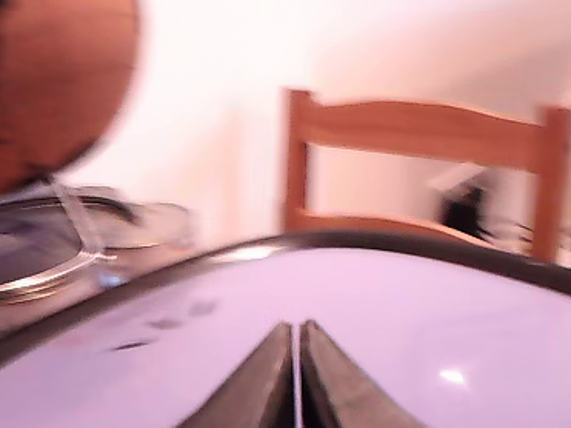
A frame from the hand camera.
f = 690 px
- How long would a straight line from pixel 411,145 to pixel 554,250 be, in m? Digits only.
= 0.192
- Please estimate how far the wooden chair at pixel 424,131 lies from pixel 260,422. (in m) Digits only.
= 0.691
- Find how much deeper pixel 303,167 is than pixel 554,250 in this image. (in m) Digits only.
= 0.192
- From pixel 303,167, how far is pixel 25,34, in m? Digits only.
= 0.499
